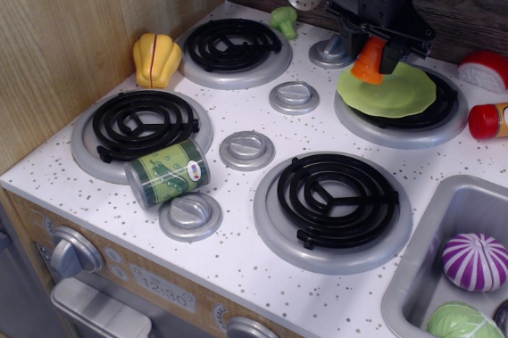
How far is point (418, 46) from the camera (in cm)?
46.6
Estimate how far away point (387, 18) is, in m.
0.44
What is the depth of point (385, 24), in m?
0.45
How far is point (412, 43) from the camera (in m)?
0.47
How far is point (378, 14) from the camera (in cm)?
44.5
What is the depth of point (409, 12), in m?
0.46
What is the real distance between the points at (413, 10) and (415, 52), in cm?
3.5
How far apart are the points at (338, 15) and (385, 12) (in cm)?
6.5
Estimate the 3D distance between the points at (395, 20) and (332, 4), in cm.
6.3
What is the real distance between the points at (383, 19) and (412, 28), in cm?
2.7
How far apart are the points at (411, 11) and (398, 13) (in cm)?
1.1
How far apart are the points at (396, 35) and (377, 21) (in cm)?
2.8
